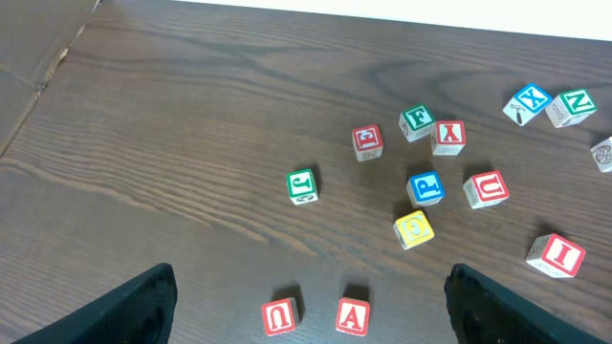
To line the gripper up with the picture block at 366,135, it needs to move 7 cm right.
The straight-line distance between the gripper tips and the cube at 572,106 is 40 cm.
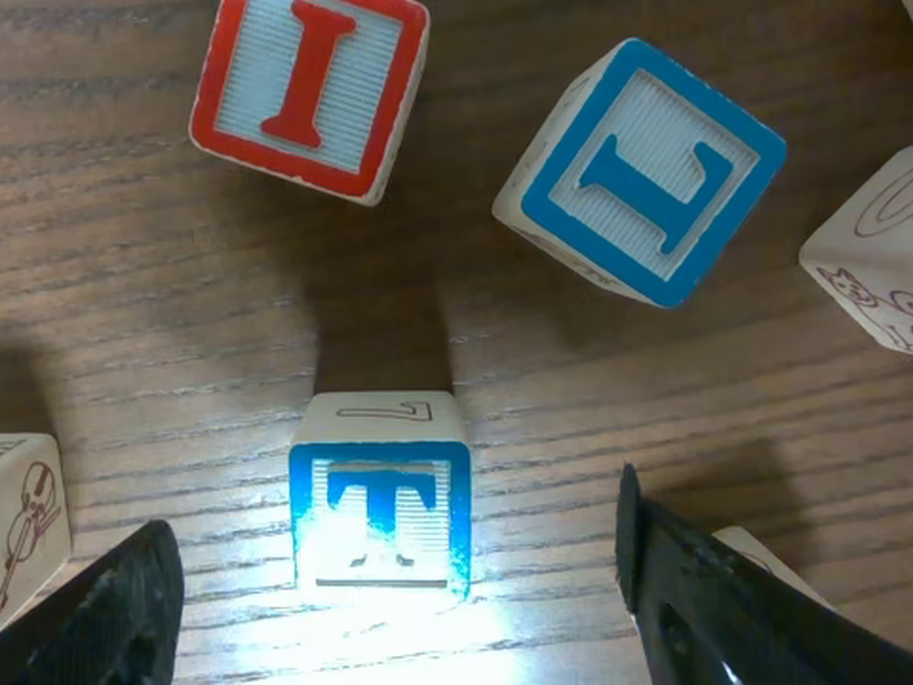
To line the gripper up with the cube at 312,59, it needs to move 1 cm left.
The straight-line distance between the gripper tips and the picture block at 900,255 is 10 cm.
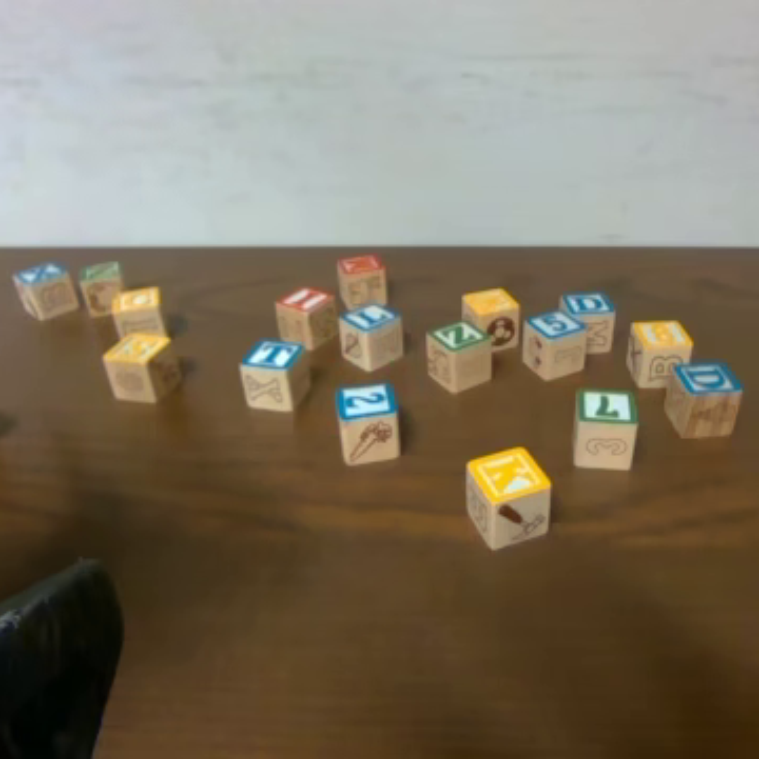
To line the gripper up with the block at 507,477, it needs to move 2 cm right.
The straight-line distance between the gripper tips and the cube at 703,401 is 31 cm.
